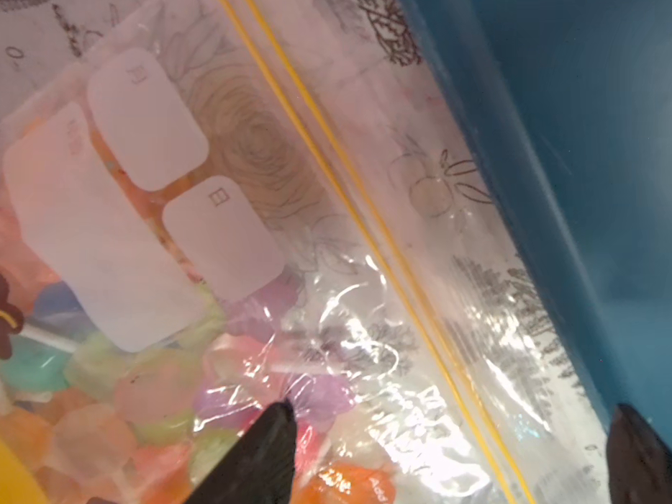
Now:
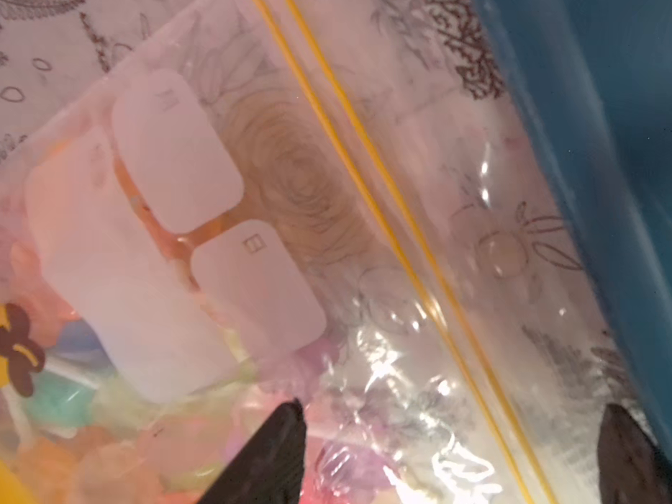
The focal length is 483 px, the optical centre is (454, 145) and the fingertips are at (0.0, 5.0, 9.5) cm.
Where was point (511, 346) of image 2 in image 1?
[442, 275]
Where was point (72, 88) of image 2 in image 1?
[44, 72]
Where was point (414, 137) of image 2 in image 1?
[352, 100]
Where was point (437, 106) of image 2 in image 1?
[370, 73]
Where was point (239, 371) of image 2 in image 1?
[208, 313]
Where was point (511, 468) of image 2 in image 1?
[449, 383]
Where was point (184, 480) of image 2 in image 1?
[158, 432]
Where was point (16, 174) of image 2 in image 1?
out of view
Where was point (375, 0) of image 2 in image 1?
out of view
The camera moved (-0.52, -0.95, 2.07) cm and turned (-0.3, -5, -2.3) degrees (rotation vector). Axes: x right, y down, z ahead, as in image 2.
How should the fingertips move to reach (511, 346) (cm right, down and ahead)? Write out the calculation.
In image 1: (442, 275)
Lens distortion: small
Without the rotation = (442, 275) rotated by (0.3, 5, 2.3) degrees = (479, 273)
Parallax in y = 273 - 346 = -73 px
Pixels from centre = 273 - 145 = 128 px
Depth = (focal length * move down - pixels from centre * move ahead) / parallax = (483 * (-0.95) - 128 * 2.07) / (-73) = (-458.85 - 264.96) / (-73) = -723.81 / (-73) = 9.9 cm
Right of the camera ~ 1.2 cm
Down from the camera ~ 3.8 cm
Offset = (right, down, depth) - fingertips = (1.2, 3.8, 9.9) - (0.0, 5.0, 9.5) = (1.2, -1.2, 0.4) cm
Between the fingers? maybe
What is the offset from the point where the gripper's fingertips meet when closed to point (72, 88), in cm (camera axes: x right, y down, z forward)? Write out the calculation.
In image 1: (44, 72)
Lens distortion: small
Without the rotation = (44, 72) rotated by (0.3, 5, 2.3) degrees = (114, 60)
Parallax in x = 114 - 72 = 42 px
Pixels from centre = 114 - 454 = -340 px
Depth = (focal length * move right - pixels from centre * move ahead) / parallax = (483 * (-0.52) - (-340) * 2.07) / 42 = (-251.16 - (-703.8)) / 42 = 452.64 / 42 = 10.8 cm
Right of the camera = (x - centre x) * depth / focal length = (72 - 454) * 10.8 / 483 = -8.5 cm
Down from the camera = (y - centre y) * depth / focal length = (88 - 145) * 10.8 / 483 = -1.3 cm
Offset = (right, down, depth) - fingertips = (-8.5, -1.3, 10.8) - (0.0, 5.0, 9.5) = (-8.5, -6.3, 1.3) cm
Between the fingers? no
